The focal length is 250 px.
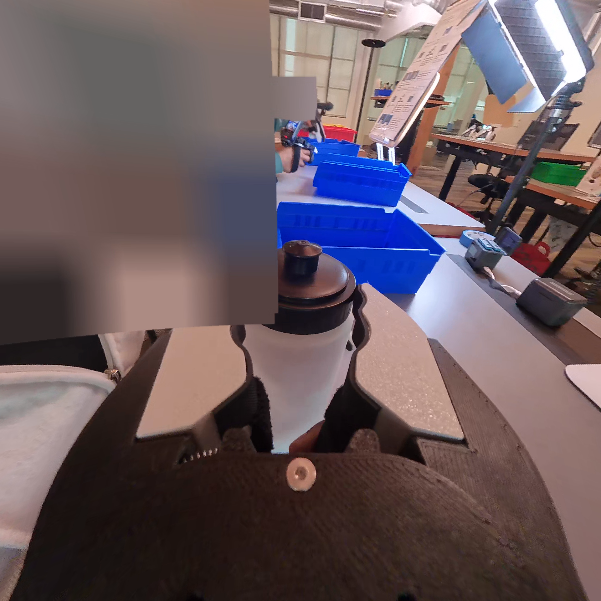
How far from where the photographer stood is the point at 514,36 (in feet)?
1.745

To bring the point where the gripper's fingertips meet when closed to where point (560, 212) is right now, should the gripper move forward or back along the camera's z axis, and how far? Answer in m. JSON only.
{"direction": "forward", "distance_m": 1.434}

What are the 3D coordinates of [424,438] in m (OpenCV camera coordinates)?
(0.030, 0.033, 0.061)

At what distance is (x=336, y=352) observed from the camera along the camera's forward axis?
144 mm

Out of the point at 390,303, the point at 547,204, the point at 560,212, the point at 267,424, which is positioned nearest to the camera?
the point at 390,303

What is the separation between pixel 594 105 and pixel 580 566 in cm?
612.0

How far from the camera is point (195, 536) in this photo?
0.138ft

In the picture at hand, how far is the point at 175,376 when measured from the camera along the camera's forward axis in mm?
75

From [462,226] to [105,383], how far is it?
2.902 feet

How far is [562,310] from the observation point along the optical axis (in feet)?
1.425

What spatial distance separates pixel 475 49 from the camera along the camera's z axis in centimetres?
72.6

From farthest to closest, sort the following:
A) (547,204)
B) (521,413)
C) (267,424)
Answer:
1. (547,204)
2. (521,413)
3. (267,424)

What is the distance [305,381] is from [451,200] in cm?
422.3

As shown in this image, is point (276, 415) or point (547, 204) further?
point (547, 204)

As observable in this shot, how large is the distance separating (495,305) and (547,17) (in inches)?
24.19

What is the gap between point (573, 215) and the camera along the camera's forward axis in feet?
4.850

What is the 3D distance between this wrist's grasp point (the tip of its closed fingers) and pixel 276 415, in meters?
0.092

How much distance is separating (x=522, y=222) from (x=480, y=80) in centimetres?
359.3

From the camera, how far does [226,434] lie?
60 mm

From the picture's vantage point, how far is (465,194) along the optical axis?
12.348 feet

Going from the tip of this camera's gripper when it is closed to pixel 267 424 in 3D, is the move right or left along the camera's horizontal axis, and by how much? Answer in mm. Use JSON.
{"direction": "left", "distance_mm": 20}

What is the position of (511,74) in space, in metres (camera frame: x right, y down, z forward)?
(0.604, -0.648, 0.723)

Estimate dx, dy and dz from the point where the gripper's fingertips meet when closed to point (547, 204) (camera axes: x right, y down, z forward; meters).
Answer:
(1.647, -0.632, 1.538)

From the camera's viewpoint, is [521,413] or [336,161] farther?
[336,161]

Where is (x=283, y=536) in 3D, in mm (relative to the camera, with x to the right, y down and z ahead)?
(-3, 40, 42)

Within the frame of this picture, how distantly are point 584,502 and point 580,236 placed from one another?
58.98 inches

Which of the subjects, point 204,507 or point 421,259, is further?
point 421,259
